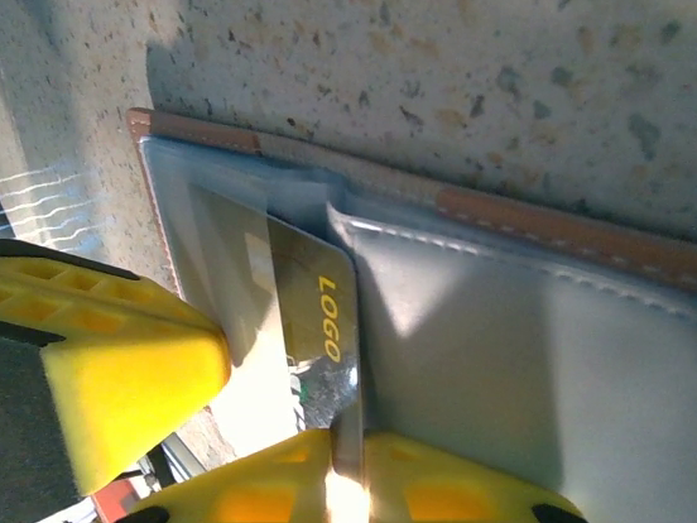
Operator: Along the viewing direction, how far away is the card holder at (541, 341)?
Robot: Approx. 0.06 metres
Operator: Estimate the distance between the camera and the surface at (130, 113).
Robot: Approx. 0.14 metres
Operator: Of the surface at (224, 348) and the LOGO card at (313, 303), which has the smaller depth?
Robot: The LOGO card at (313, 303)
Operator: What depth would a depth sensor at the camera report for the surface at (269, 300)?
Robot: Approx. 0.10 metres
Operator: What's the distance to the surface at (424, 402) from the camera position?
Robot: Approx. 0.08 metres
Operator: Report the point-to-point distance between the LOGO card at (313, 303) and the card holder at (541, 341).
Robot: Approx. 0.04 metres
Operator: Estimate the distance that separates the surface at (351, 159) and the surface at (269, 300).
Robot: Approx. 0.04 metres
